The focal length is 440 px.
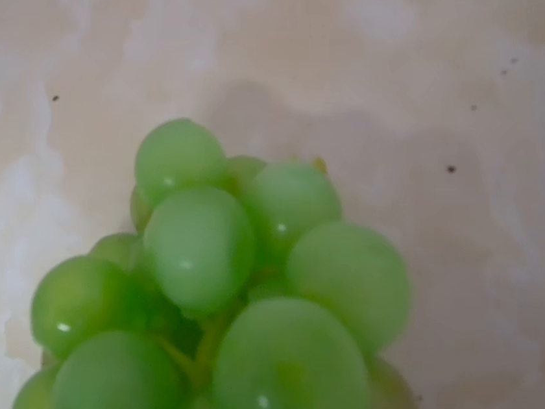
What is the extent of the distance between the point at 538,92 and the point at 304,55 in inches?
1.98

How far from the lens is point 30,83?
11.8 centimetres

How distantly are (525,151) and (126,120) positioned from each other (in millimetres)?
95

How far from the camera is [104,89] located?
4.54 inches

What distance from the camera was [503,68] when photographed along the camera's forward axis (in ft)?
0.346

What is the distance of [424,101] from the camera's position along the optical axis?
10.7cm

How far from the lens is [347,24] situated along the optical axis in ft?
0.360

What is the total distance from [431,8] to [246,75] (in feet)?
0.146

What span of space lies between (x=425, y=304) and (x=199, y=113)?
0.223ft

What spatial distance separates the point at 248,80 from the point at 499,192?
0.061 meters

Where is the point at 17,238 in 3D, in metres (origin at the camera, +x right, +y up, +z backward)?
(-0.074, -0.009, -0.115)

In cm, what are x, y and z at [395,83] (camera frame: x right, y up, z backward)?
(2.7, 2.6, -10.8)

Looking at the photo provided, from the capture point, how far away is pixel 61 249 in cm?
11.3

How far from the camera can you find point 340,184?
10.7 cm

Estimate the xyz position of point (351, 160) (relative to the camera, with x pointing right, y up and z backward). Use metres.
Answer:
(0.017, 0.010, -0.107)

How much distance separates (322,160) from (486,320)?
0.154 ft

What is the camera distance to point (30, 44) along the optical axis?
0.390ft

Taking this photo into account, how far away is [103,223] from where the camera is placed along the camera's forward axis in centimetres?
11.3
